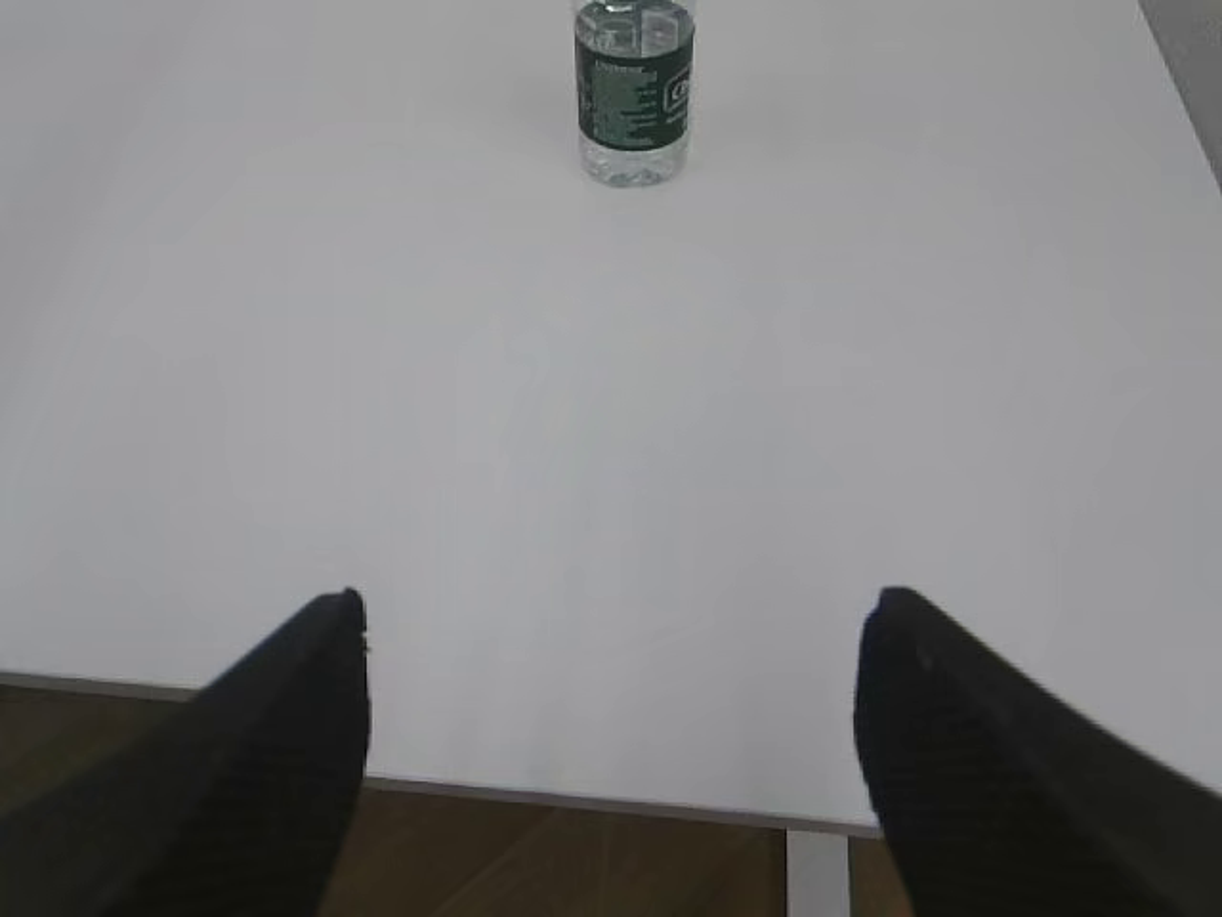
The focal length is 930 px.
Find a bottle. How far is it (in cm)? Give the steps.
Location: (632, 94)
Edge pixels: (577, 93), (690, 93)
Size in the image = 690 - 577 = 113 px
Real size ≈ 5.7 cm
Depth = focal length · real size / size in the image = 930 · 5.7 / 113 = 46.9 cm
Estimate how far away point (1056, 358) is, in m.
0.44
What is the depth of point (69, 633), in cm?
36.0
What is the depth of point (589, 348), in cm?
44.8
